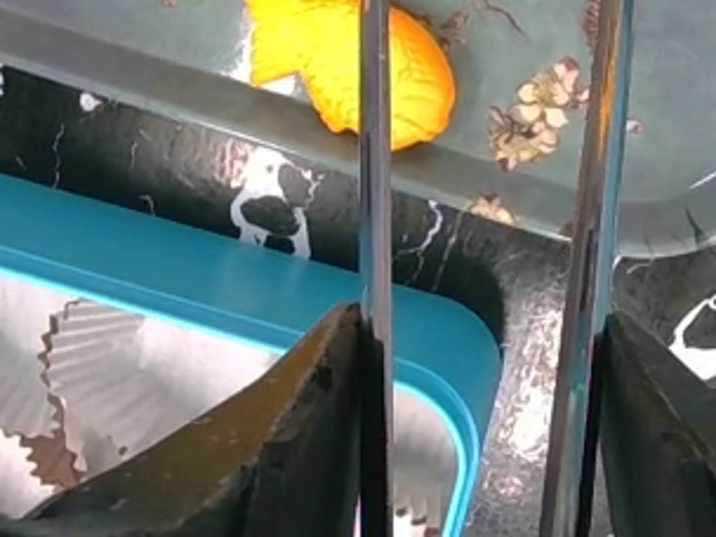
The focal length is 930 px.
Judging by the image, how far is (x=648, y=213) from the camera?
0.237 metres

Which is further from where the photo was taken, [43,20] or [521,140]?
[43,20]

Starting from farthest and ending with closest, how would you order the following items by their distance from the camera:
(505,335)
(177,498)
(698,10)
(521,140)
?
(505,335) → (521,140) → (698,10) → (177,498)

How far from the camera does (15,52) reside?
0.857ft

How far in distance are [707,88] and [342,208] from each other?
4.18 inches

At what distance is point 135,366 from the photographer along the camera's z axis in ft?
0.942

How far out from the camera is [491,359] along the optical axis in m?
0.254

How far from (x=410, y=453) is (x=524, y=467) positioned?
3.9cm

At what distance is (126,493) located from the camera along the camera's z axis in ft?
0.267

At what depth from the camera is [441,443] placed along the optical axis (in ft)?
0.860

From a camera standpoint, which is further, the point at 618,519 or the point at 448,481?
the point at 448,481

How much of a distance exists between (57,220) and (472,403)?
0.122 meters

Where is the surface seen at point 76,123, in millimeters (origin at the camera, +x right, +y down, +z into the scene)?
(-81, -43, 280)

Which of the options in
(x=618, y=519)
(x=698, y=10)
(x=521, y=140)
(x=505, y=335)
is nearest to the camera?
(x=618, y=519)

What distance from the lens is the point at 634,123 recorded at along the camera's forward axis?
235 millimetres

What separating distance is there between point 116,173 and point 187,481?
0.209 meters

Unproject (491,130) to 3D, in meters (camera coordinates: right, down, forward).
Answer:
(0.036, -0.037, 0.245)

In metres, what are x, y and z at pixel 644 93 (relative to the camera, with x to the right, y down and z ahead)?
(0.075, -0.046, 0.232)

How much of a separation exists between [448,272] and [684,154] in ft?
0.242

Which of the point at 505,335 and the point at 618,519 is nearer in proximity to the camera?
the point at 618,519

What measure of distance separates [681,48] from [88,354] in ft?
0.605

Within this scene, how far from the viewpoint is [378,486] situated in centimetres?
13.5

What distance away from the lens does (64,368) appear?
0.272 m
